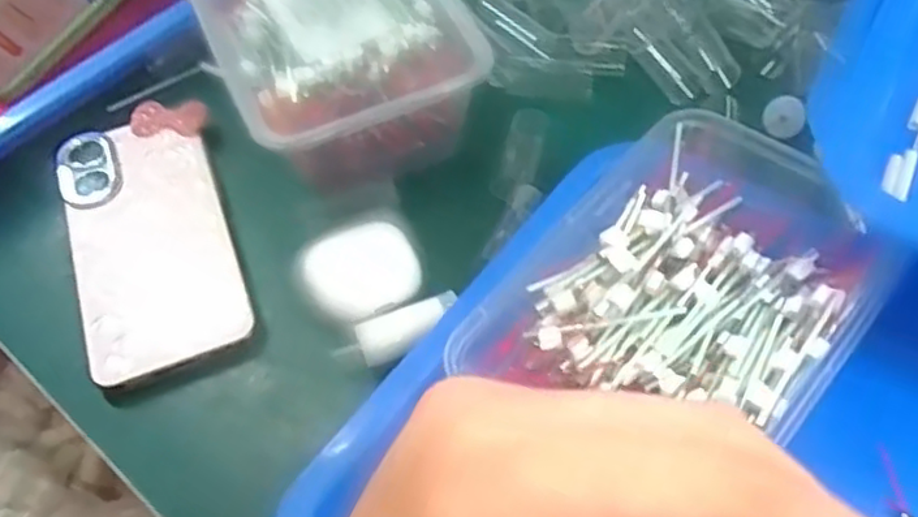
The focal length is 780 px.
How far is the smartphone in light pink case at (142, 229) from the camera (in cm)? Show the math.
Edge pixels: (136, 107), (199, 359)
Real span ≈ 13.0 cm
Apparent span = √((199 − 136)² + (359 − 107)²) = 260 px
Distance from the camera = focal length × real span / apparent span = 780 × 13.0 / 260 = 39.0 cm
